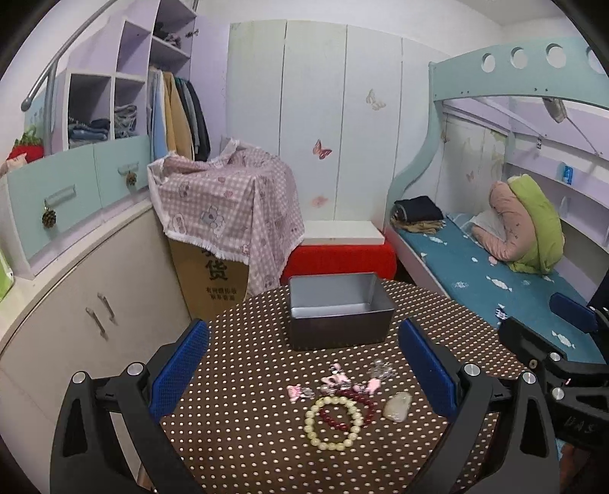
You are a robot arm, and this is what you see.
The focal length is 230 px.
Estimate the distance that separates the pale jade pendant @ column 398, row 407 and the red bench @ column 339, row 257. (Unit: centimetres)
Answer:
Looks like 119.7 cm.
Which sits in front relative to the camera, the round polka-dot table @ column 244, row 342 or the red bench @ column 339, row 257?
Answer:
The round polka-dot table is closest.
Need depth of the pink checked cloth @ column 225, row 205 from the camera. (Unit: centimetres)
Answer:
Roughly 80.7 cm.
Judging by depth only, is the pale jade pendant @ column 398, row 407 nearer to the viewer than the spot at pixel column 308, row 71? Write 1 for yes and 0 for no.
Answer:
1
